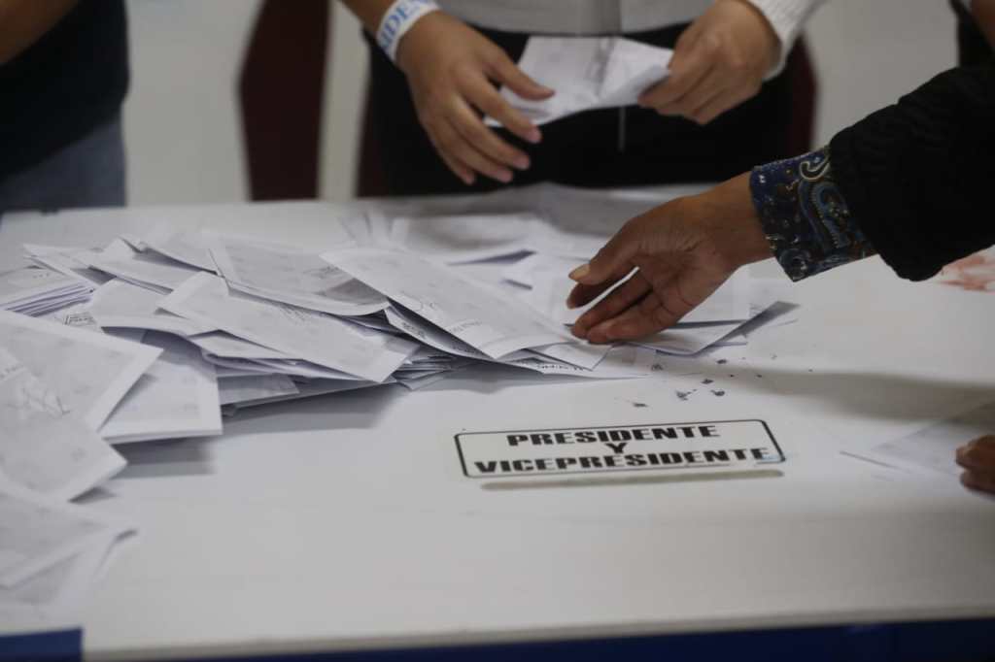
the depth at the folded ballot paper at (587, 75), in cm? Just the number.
130.0
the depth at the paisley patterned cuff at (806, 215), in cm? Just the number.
102.4
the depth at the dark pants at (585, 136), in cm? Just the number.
139.4
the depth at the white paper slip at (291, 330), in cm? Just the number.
105.3
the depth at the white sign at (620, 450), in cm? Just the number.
99.4
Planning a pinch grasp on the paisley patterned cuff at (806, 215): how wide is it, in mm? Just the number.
74
